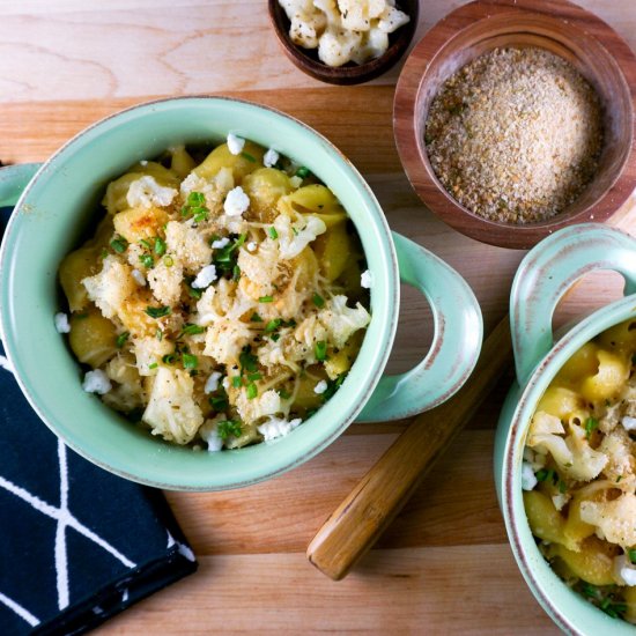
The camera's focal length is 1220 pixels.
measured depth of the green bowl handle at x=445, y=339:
0.399 meters
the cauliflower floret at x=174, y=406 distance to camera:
0.405 meters
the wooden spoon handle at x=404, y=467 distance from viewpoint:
0.441 meters
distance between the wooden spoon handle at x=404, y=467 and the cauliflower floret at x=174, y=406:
0.090 meters
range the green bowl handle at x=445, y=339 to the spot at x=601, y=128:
0.111 meters
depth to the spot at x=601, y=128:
0.450 meters
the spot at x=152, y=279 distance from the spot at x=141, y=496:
0.094 meters
